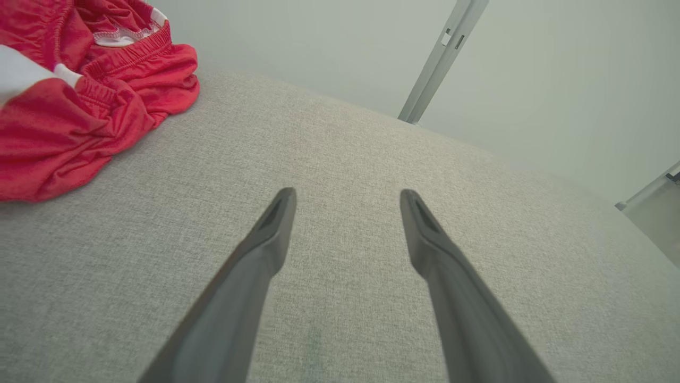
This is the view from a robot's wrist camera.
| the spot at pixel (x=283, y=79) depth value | 717mm. |
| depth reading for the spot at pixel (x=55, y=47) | 185mm. |
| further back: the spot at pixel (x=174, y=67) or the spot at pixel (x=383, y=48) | The spot at pixel (x=383, y=48). |
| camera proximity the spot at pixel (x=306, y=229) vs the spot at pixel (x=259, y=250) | The spot at pixel (x=259, y=250). |
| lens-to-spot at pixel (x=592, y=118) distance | 774mm. |
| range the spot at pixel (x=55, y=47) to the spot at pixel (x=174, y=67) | 91mm. |
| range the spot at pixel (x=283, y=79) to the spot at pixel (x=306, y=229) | 616mm. |
